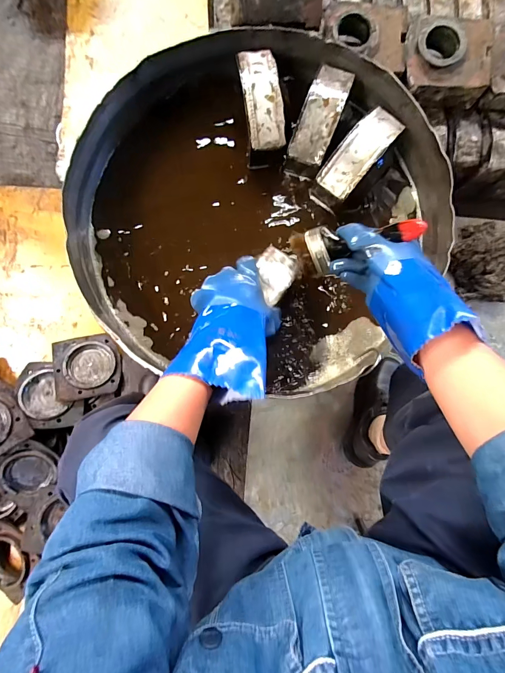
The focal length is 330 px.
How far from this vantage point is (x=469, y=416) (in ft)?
1.001

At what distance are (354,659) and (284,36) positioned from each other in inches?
29.36

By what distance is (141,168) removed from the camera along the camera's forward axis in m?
0.566

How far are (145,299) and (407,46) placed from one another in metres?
0.752

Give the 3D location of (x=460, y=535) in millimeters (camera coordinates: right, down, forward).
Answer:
(228, 219, 365)

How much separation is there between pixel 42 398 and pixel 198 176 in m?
0.597

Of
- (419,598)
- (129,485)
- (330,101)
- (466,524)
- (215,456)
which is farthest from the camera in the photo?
(215,456)

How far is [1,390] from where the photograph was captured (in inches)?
29.55

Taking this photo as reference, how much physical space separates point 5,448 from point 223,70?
0.832 metres

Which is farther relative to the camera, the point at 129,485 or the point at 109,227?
the point at 109,227

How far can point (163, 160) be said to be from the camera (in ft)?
1.876

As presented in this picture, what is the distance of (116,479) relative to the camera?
10.80 inches

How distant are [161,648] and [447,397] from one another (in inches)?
11.98

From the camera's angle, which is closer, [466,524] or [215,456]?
[466,524]

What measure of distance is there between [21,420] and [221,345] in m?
0.608

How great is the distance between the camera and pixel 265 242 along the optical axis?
552 millimetres

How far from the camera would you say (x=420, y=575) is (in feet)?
0.740

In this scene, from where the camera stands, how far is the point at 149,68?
51.5 centimetres

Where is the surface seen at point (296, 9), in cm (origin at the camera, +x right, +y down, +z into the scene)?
(8.7, -64.6, 65.8)

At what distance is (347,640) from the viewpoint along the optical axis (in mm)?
218

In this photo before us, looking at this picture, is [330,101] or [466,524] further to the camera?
[330,101]

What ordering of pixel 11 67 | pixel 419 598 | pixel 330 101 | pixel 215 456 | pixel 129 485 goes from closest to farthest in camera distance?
pixel 419 598, pixel 129 485, pixel 330 101, pixel 215 456, pixel 11 67

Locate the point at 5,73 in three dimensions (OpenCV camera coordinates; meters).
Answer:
(-0.682, -0.727, 0.919)
